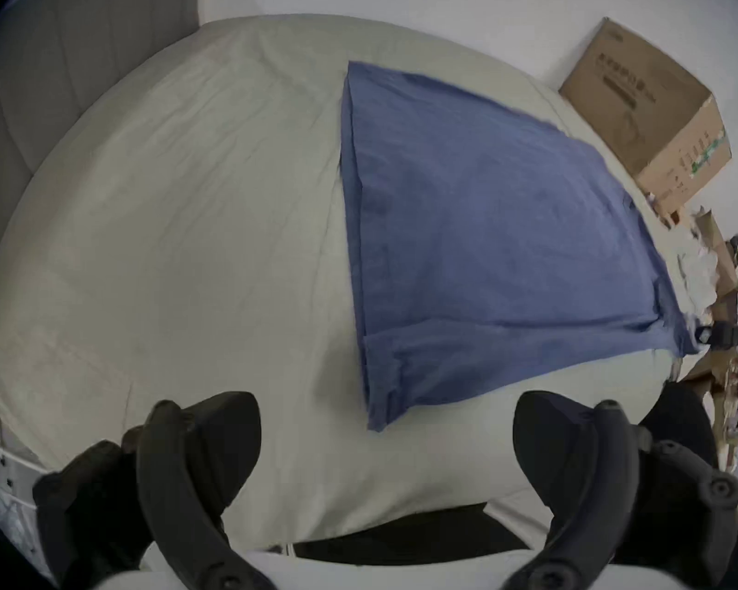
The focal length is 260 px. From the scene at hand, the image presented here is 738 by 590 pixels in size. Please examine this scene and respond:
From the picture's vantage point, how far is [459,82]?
389 mm

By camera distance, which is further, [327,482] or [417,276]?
[417,276]

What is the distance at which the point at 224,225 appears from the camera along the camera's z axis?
185mm

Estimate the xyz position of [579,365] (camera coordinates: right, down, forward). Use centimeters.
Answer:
(20.6, 7.4, 20.0)

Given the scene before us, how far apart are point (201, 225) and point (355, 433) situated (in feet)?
0.63

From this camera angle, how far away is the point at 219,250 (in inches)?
6.97

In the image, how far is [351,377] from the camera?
0.540 feet

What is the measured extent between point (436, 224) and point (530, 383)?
0.526 feet

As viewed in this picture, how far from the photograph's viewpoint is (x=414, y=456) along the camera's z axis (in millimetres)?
151

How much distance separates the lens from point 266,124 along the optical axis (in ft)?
0.77

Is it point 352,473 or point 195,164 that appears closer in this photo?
point 352,473

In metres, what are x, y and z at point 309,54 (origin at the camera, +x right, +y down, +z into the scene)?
(-0.119, -0.435, 0.335)

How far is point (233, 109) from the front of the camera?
240 mm

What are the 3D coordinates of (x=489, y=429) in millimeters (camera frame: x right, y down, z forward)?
(86, 102, 165)

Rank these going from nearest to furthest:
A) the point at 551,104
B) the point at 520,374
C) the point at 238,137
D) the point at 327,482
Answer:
1. the point at 327,482
2. the point at 520,374
3. the point at 238,137
4. the point at 551,104

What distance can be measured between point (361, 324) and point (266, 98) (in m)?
0.31

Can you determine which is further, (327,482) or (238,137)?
(238,137)

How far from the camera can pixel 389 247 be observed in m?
0.20

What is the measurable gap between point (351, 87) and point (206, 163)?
23.0 centimetres

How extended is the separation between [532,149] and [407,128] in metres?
0.23

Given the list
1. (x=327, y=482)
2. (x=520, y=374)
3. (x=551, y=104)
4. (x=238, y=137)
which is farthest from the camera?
(x=551, y=104)

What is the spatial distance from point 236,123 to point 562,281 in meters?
0.40

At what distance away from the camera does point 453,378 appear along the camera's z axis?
0.17 metres
